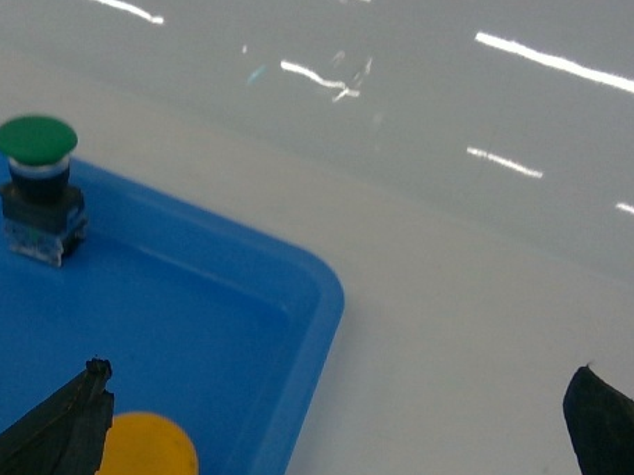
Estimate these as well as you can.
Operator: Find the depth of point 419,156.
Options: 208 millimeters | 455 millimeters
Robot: 455 millimeters
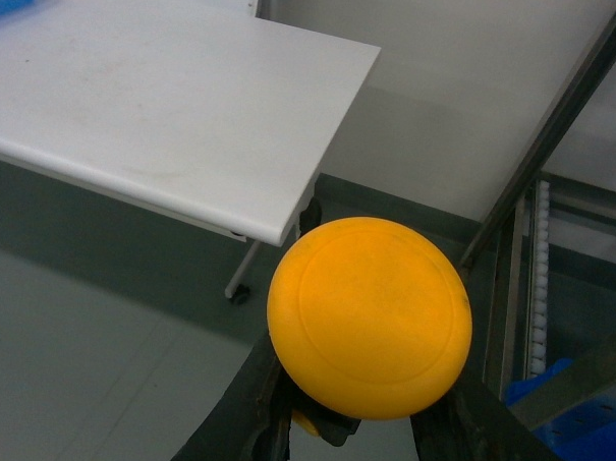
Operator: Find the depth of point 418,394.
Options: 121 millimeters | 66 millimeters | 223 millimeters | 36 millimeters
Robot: 66 millimeters
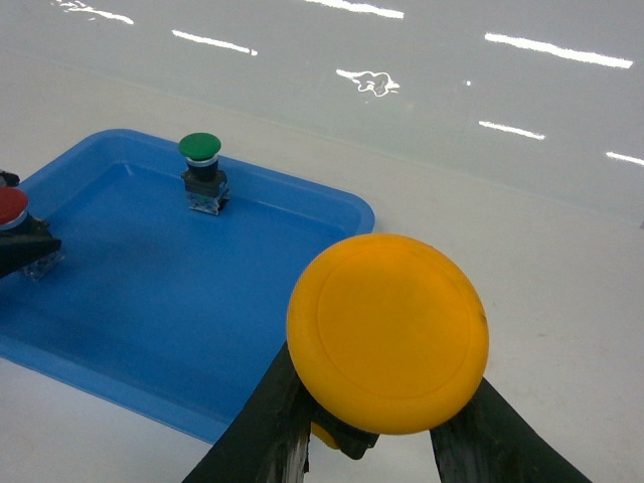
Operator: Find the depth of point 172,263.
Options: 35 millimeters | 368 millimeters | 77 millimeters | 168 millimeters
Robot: 368 millimeters
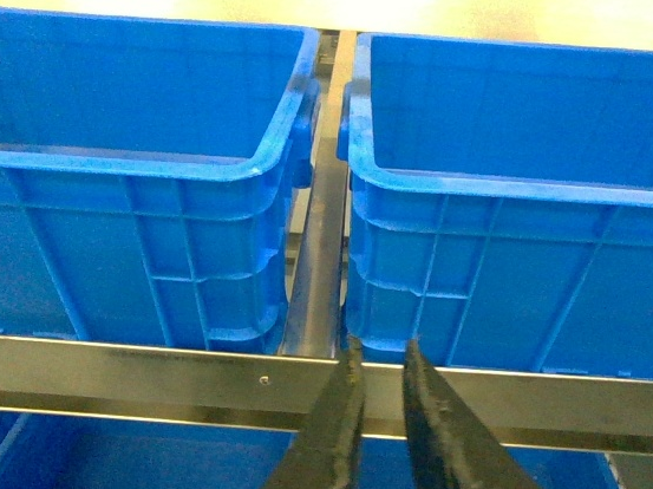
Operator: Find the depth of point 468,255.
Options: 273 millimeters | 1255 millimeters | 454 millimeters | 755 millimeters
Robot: 273 millimeters
